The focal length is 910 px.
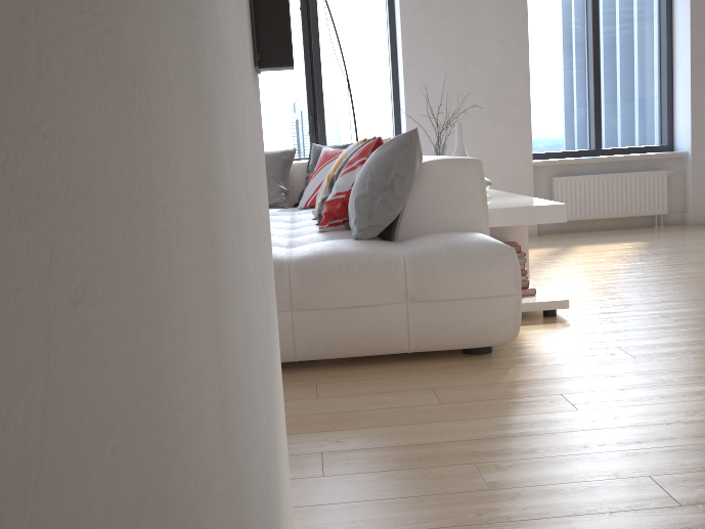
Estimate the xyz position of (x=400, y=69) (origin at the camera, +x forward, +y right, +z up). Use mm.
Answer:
(7236, 383, 1549)

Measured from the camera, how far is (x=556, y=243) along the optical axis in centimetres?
676

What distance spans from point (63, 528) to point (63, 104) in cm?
10

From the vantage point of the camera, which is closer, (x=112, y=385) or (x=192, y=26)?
(x=112, y=385)

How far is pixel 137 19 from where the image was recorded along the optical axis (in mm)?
330

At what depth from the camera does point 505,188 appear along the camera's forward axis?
724 cm

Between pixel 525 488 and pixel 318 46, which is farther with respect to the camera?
pixel 318 46

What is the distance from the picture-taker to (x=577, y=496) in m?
1.98

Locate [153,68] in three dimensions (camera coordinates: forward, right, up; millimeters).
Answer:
(360, -78, 77)

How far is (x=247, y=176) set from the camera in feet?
3.04

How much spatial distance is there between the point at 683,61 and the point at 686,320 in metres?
4.27

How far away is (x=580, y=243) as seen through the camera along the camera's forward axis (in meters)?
6.66

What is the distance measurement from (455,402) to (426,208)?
3.77ft

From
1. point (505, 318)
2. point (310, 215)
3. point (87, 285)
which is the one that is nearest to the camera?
point (87, 285)

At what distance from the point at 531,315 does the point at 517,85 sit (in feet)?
11.6

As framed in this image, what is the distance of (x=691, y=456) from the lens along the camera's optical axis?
218cm

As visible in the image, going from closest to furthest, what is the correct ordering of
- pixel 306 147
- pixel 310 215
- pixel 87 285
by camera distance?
pixel 87 285 < pixel 310 215 < pixel 306 147

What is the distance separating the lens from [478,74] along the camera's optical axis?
7.12 m

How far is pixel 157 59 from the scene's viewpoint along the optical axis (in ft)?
1.21

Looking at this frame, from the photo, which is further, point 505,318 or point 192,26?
point 505,318

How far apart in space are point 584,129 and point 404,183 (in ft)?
15.0

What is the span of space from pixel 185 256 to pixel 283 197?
5581 millimetres

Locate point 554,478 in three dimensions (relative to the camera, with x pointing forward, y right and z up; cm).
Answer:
(210, 47, -50)
